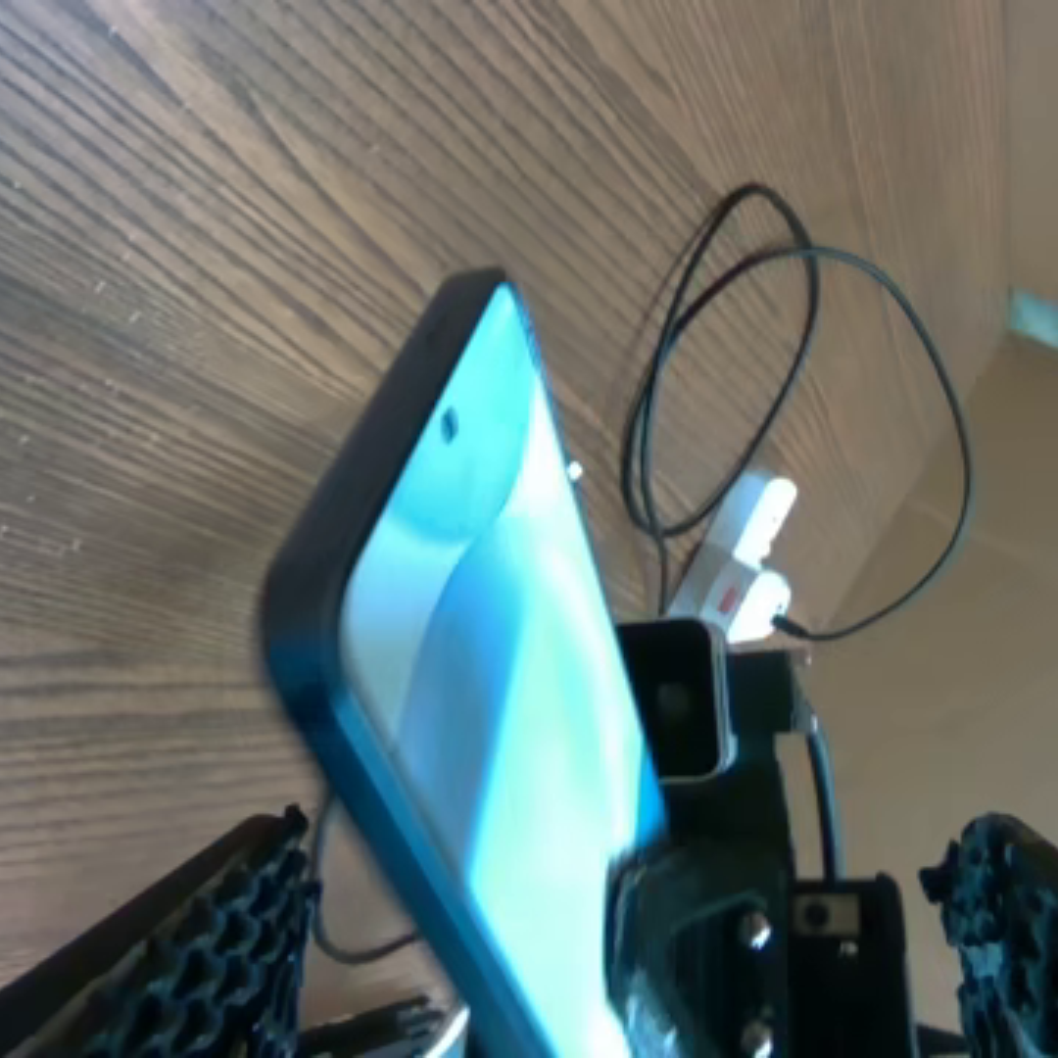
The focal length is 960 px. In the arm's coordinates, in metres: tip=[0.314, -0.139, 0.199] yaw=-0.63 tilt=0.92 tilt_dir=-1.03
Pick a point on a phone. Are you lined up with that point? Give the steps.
Phone: at (439, 645)
Going straight down, the gripper lands at: (483, 780)
Error right in the image: about 0.002 m
Error up in the image: about 0.016 m
Image right, in the arm's axes = (cos(yaw), sin(yaw)) = (cos(-0.63), sin(-0.63)) = (0.808, -0.589)
Image up, in the arm's axes = (-sin(yaw), cos(yaw)) = (0.589, 0.808)
Move = error right * image right + error up * image up = 0.002 * (0.808, -0.589) + 0.016 * (0.589, 0.808) = (0.011, 0.012) m
New position = tip + move = (0.314, -0.139) + (0.011, 0.012) = (0.325, -0.127) m
Length of the move = sqrt(0.011^2 + 0.012^2) = 0.016 m
Lined up (within 0.02 m)? 0.016 < 0.02, so yes
